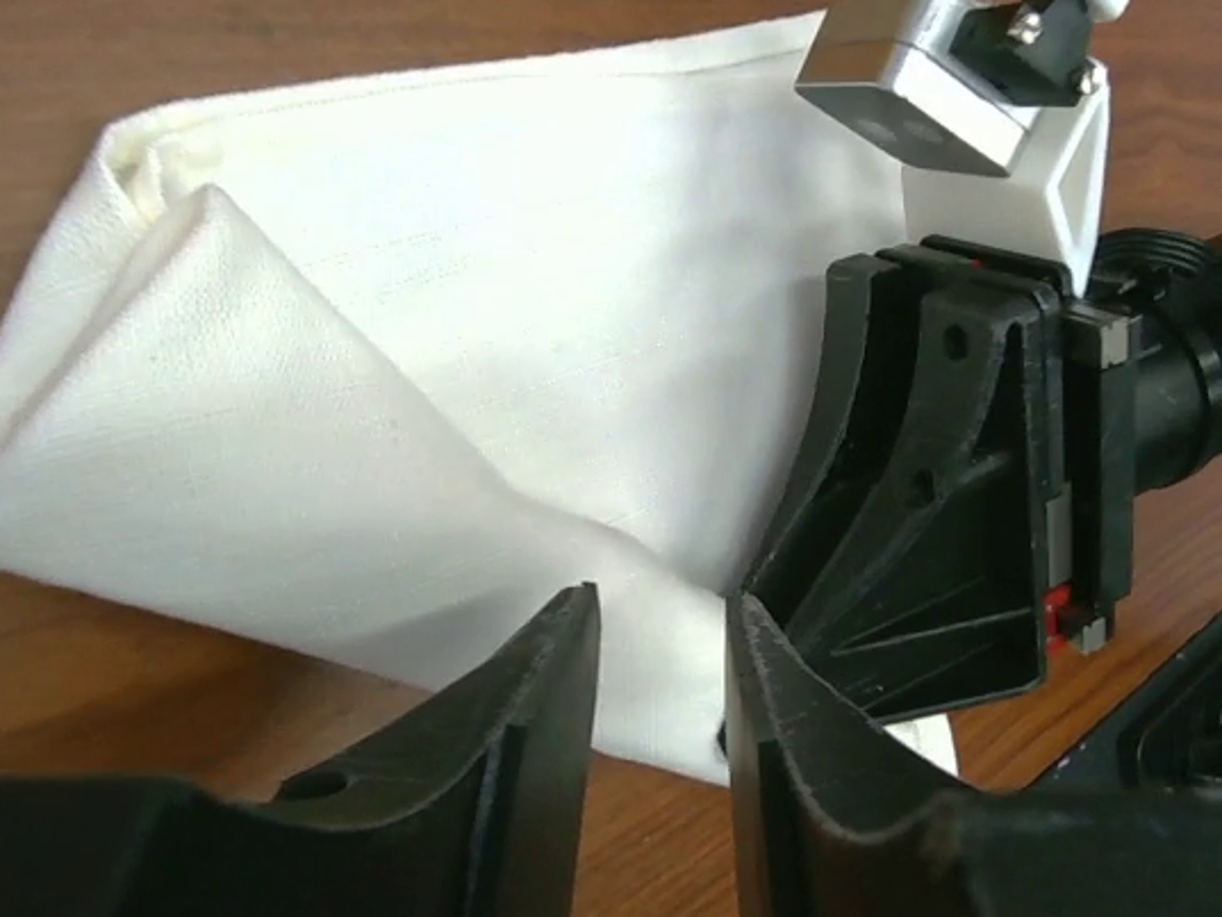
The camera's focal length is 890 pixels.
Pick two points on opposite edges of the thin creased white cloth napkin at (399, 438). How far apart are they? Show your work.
Actual span ≈ 13.3 cm
Opposite edges: (334, 658), (513, 61)
Span in the image = √((513 - 334)² + (658 - 61)²) = 623 px
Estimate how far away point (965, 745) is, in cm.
32.9
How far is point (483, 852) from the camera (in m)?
0.072
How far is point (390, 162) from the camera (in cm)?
18.0
